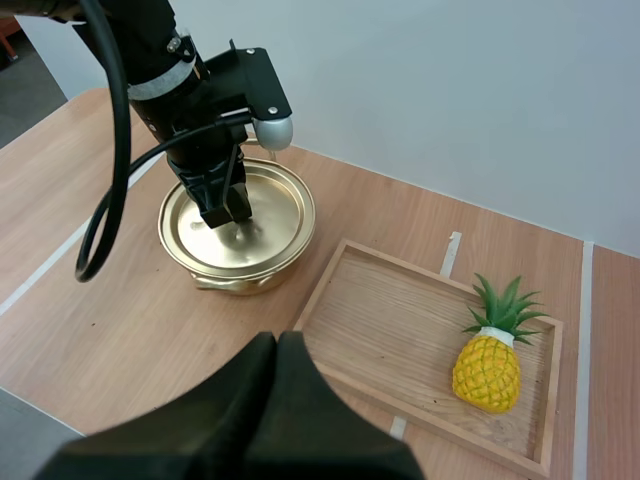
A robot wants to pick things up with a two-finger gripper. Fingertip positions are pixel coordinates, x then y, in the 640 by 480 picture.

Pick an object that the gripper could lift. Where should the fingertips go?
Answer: [[454, 311], [537, 343]]

